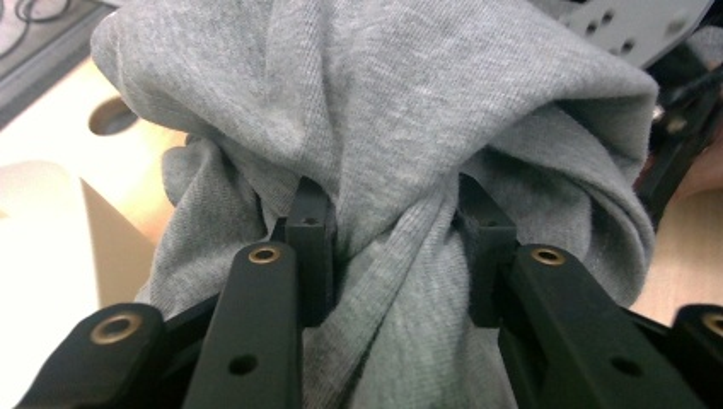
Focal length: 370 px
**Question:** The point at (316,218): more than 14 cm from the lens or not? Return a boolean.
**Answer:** False

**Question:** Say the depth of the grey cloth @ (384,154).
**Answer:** 8.1 cm

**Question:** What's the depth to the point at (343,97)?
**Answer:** 8.7 cm

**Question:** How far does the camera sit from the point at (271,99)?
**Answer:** 9.3 cm

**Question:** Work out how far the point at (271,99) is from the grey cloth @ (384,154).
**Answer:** 3.4 cm

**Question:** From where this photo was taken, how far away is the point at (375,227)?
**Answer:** 8.2 cm

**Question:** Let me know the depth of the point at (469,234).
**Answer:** 8.0 cm

